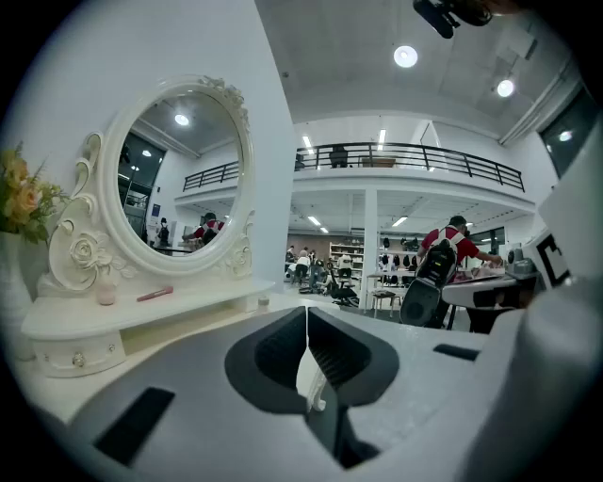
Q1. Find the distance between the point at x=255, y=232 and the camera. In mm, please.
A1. 686 millimeters.

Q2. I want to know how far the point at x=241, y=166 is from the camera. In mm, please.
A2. 555 millimeters.

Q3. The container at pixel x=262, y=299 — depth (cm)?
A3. 35.0 centimeters.

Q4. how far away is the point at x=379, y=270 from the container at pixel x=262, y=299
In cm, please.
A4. 279.9 centimeters.

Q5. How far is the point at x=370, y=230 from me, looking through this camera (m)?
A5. 2.543 meters.

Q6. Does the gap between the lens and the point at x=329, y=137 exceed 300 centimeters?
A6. Yes.

